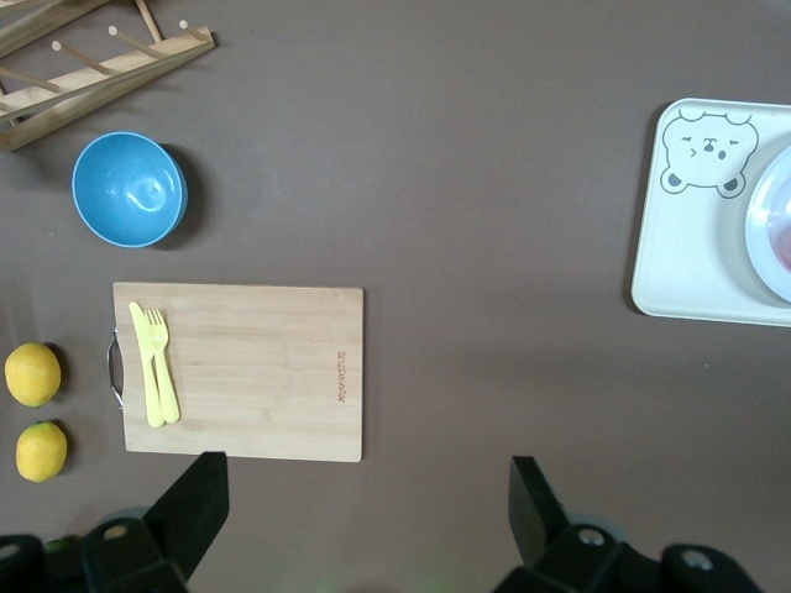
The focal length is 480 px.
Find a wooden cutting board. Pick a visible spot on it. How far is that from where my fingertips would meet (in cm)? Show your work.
Where the fingertips would meet: at (369, 482), depth ~ 16.4 cm
Wooden cutting board: at (265, 358), depth ~ 63.2 cm
Ahead = object depth - fingertip depth = 63.2 - 16.4 = 46.8 cm
Right of the fingertips ~ -16.7 cm
Down from the fingertips ~ 1.3 cm
Straight-line distance = sqrt(ahead**2 + right**2 + down**2) = sqrt(46.8**2 + (-16.7)**2 + 1.3**2) = 49.7 cm
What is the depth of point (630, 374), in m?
0.633
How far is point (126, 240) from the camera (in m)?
0.587
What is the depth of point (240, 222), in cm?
61.8
